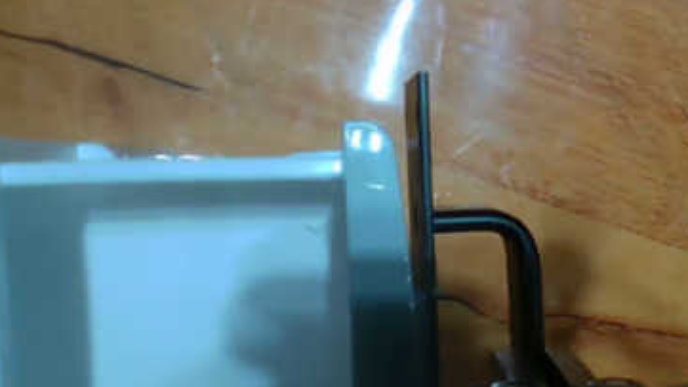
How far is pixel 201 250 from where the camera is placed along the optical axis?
0.27 meters

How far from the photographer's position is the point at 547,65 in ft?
1.21

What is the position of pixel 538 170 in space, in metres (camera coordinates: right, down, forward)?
(0.085, -0.010, 0.372)

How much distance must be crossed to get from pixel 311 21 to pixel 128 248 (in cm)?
14.7

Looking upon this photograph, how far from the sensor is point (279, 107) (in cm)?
37.2

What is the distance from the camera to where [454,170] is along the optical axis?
372mm

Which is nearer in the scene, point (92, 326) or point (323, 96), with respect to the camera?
point (92, 326)

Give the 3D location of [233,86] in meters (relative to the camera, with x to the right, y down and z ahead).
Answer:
(-0.047, -0.046, 0.372)

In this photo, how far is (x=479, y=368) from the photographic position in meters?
0.38

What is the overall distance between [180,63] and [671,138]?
0.708 feet

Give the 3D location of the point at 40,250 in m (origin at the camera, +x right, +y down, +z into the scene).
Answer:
(-0.088, 0.016, 0.256)

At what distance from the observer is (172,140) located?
0.37 meters

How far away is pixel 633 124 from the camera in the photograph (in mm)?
371

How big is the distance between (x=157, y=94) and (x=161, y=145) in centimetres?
2.2

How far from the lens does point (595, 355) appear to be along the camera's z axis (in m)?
0.38

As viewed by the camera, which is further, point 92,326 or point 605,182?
point 605,182

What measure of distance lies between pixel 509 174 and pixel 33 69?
0.21m

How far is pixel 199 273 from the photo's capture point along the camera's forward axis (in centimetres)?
26.6

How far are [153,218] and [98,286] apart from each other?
0.088 feet

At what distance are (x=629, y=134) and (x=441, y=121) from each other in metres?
0.08

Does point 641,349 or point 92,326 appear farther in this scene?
point 641,349
